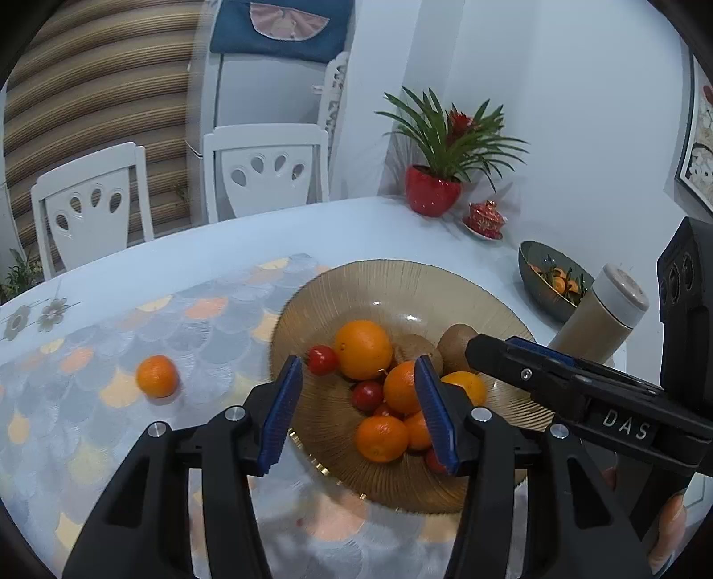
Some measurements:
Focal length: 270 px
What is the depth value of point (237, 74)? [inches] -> 26.9 inches.
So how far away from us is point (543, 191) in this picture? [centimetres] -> 55.0 centimetres.
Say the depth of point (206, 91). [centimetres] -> 66.3 centimetres.
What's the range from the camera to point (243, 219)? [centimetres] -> 51.5 centimetres.
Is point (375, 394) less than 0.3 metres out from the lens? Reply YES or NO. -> YES.
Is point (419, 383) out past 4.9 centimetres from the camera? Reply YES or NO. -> YES.
